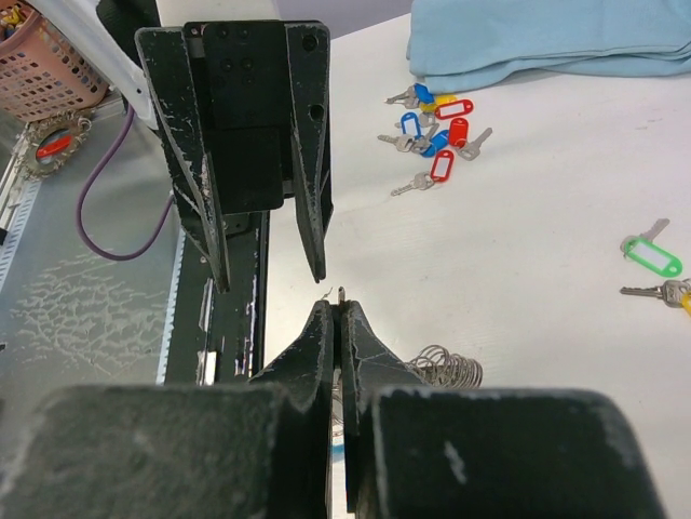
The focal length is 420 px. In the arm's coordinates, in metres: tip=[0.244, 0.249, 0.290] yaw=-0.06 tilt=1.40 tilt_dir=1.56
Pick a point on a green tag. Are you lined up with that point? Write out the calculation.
Green tag: at (641, 251)
Where the gripper would land, going straight down: (432, 420)
Gap right in the picture ~ 0.211 m
Gap up in the picture ~ 0.139 m
Picture right, in the arm's axes = (cos(yaw), sin(yaw)) = (cos(-0.06), sin(-0.06)) = (0.998, -0.060)
Picture up, in the arm's axes = (-sin(yaw), cos(yaw)) = (0.060, 0.998)
Move = gap right * picture right + gap up * picture up = 0.211 * (0.998, -0.060) + 0.139 * (0.060, 0.998) = (0.219, 0.126) m
New position = tip + move = (0.244, 0.249) + (0.219, 0.126) = (0.463, 0.375) m
Length of the move = sqrt(0.219**2 + 0.126**2) = 0.253 m
Lined up (within 0.02 m)? 0.253 >= 0.02, so no
